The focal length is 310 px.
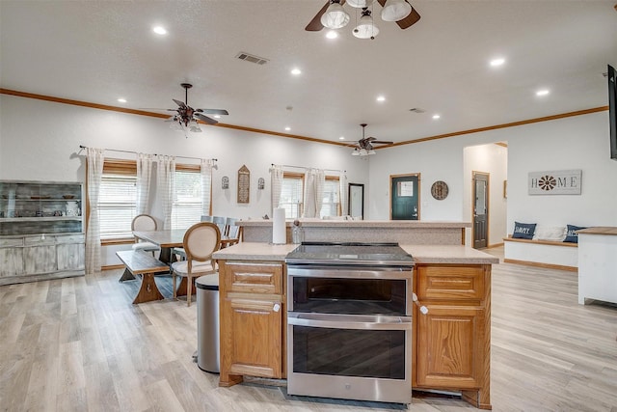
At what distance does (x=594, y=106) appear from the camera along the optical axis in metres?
5.44

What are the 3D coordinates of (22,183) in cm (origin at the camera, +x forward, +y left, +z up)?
(481, 439, 34)

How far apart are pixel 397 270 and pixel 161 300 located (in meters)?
3.33

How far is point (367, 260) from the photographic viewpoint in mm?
1816

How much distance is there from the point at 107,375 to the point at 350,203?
7579 mm

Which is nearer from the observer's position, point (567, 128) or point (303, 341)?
point (303, 341)

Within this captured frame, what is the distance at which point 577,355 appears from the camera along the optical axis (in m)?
2.54

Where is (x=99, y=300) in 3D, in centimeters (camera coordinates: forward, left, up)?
(392, 262, -118)

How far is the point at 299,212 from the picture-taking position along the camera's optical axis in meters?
8.05

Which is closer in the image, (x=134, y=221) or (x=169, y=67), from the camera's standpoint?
(x=169, y=67)

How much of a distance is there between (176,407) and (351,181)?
7878 millimetres

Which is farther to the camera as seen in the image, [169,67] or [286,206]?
[286,206]

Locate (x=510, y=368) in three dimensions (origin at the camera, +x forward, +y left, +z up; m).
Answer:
(2.35, -1.52, -1.22)

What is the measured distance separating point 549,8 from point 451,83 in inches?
67.7

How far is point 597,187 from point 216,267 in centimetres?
656

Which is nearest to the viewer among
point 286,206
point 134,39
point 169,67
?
point 134,39

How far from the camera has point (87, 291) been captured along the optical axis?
428cm

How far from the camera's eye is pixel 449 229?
7.81 feet

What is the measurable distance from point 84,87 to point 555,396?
628 cm

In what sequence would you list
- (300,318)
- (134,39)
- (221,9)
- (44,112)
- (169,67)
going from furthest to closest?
(44,112), (169,67), (134,39), (221,9), (300,318)

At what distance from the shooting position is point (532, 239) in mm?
6117

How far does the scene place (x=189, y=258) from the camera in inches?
148

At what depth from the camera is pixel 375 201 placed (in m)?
9.54
